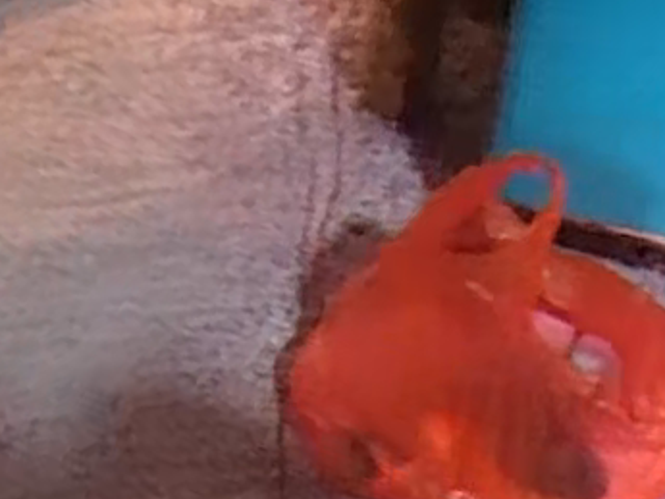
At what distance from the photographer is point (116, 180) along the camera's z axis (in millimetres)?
1571

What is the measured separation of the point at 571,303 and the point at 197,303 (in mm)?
458

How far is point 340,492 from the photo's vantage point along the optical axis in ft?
4.33

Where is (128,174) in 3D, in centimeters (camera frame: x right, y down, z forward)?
(-26.4, -9.7, 157.4)

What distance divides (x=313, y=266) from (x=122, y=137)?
353mm

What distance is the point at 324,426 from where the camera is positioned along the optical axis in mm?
1331

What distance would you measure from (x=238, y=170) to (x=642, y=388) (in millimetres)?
624

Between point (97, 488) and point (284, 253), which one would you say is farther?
point (284, 253)

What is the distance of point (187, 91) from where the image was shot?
5.515 ft

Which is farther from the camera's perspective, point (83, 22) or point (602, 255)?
point (83, 22)

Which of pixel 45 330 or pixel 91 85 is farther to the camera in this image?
pixel 91 85

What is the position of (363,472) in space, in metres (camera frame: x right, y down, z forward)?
(0.033, 0.241, 1.321)

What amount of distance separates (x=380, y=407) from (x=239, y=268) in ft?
0.99

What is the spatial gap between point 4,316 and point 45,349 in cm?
7.3

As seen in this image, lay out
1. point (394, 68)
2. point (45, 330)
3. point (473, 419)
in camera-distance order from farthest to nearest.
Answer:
1. point (394, 68)
2. point (45, 330)
3. point (473, 419)

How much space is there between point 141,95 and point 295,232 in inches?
12.92

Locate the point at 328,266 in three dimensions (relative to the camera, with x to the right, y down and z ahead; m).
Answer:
(-0.005, 0.021, 1.460)

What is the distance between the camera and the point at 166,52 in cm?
173.9

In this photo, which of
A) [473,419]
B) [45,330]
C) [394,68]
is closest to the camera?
[473,419]

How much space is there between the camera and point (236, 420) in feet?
4.47

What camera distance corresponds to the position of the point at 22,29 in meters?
1.78

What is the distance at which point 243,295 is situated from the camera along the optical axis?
1462 millimetres

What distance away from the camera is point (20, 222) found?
1.53 m
